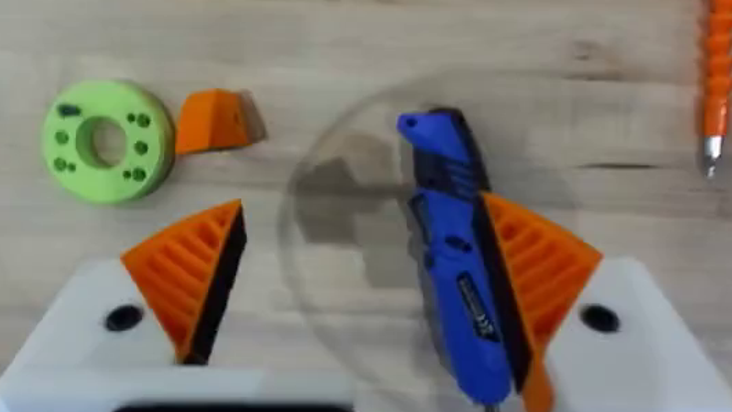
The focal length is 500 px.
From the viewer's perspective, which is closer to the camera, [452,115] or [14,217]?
[452,115]

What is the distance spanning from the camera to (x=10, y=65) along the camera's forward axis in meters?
0.36

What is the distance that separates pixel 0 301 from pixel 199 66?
0.24 metres

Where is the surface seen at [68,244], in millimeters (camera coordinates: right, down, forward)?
(-226, 29, 375)

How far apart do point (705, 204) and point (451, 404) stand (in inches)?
9.07

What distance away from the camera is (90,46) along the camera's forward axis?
0.35 m

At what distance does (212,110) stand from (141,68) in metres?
0.10

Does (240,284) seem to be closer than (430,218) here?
No

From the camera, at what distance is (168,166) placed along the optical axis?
357 millimetres

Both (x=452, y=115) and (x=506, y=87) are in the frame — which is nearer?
(x=452, y=115)

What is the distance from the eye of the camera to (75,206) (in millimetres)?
371

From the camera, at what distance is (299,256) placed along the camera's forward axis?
37.3cm

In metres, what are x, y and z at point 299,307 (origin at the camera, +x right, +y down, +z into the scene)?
(-0.050, 0.076, 0.379)

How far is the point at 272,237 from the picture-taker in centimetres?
37.1

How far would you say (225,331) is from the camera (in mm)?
383

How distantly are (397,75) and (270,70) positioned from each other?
0.295 feet

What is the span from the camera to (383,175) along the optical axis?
36.2 centimetres

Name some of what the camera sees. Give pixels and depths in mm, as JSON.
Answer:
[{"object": "screwdriver", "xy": [459, 276], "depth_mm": 329}]
